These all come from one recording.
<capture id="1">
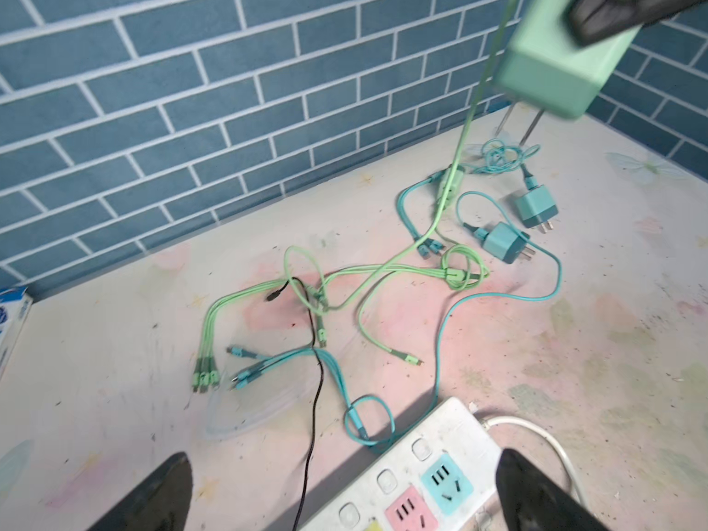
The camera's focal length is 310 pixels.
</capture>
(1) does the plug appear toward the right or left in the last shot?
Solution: right
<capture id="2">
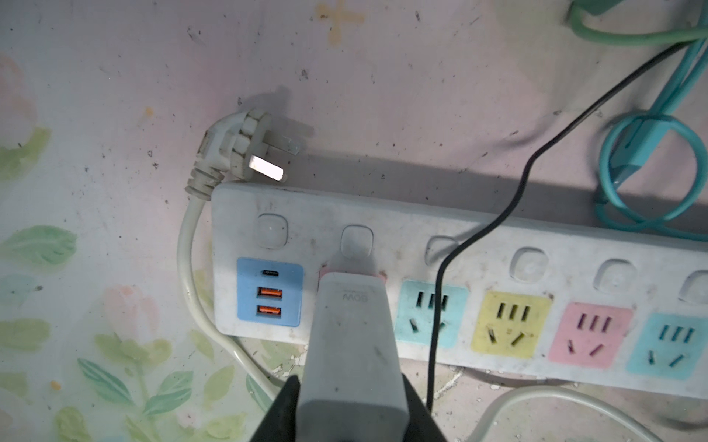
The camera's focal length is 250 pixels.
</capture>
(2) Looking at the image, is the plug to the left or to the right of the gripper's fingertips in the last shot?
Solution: left
